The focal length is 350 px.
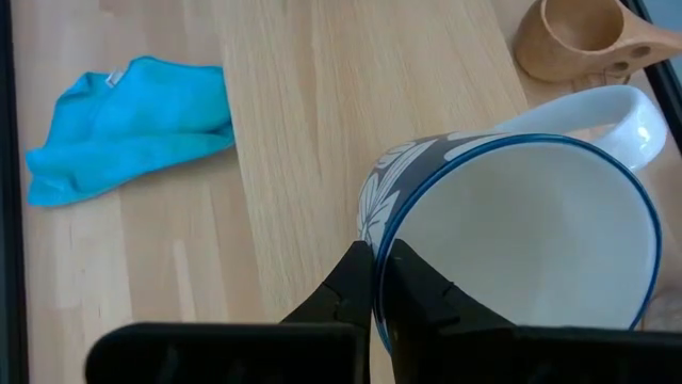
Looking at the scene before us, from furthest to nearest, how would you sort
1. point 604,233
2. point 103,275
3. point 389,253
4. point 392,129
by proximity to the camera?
point 103,275
point 392,129
point 604,233
point 389,253

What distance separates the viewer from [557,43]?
0.338m

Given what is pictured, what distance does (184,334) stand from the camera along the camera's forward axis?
34 mm

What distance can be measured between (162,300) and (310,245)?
0.707ft

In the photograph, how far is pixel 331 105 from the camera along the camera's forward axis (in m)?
0.230

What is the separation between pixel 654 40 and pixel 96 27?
604mm

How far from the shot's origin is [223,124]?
0.356m

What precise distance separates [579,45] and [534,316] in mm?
375

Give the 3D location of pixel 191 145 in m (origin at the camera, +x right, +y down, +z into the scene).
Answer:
(-0.150, -0.049, 0.338)

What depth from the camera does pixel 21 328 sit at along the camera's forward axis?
32.4 cm

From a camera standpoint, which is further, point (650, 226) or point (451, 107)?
point (451, 107)

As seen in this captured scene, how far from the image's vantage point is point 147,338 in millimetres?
34

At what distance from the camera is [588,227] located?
11.5 centimetres

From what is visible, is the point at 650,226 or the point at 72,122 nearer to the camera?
the point at 650,226

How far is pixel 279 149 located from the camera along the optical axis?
22.1 cm

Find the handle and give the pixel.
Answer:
(630, 107)

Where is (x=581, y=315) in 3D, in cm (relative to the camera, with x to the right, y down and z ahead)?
(8.2, 4.1, 11.8)
